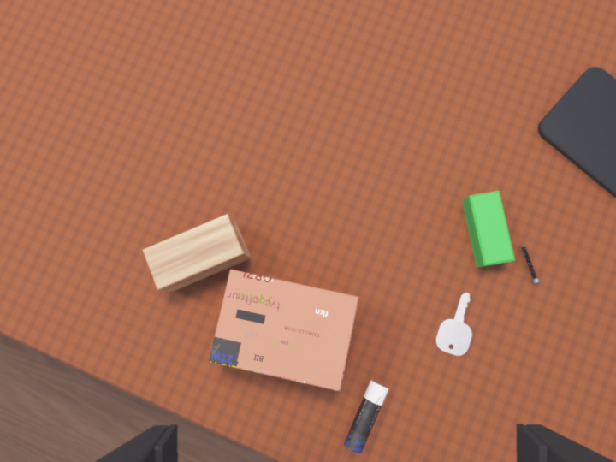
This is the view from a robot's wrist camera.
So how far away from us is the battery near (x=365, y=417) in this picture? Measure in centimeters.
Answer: About 35.4 centimeters.
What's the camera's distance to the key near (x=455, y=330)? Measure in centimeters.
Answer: About 37.1 centimeters.
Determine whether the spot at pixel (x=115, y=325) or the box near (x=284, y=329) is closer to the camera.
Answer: The box near (x=284, y=329).
